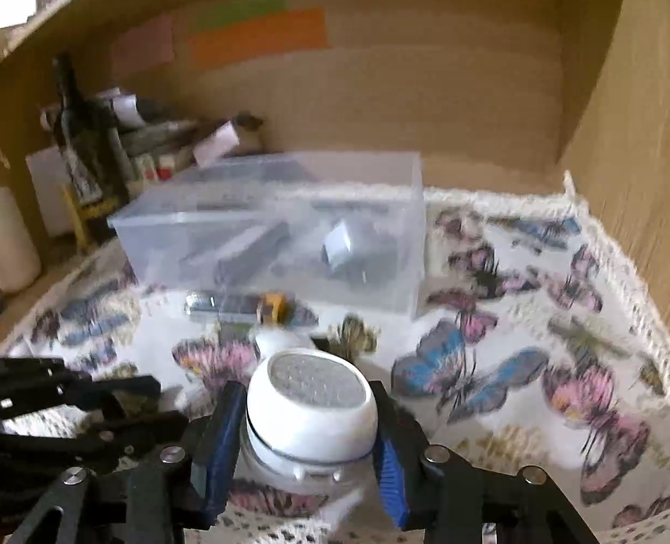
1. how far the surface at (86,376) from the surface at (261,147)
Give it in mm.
410 millimetres
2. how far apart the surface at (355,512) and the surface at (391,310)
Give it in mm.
141 millimetres
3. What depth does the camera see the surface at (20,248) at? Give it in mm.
319 millimetres
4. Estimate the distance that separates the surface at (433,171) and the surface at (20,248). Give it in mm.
600 millimetres
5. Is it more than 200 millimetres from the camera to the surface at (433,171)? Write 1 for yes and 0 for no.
1
